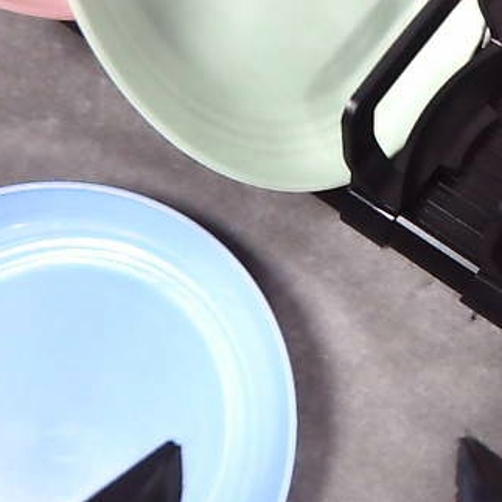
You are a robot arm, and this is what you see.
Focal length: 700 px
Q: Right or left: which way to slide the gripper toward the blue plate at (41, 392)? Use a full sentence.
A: The lateral correction needed for the blue plate at (41, 392) is to the left.
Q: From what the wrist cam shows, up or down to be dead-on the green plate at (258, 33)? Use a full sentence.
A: To point right at the green plate at (258, 33), the image-frame shift for the gripper is up.
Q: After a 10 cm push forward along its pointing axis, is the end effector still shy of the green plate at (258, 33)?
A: Yes.
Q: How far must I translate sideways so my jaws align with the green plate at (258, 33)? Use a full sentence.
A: Compared with the fingertips, the green plate at (258, 33) sits off to the side by 2.3 cm to the left.
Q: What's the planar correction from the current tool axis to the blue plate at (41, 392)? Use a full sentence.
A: The gripper should go 11.1 cm to the left and 6.7 cm down.
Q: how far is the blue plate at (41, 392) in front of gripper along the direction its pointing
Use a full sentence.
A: In the gripper's forward direction, the gap from the tips to the blue plate at (41, 392) measures 14.6 cm.
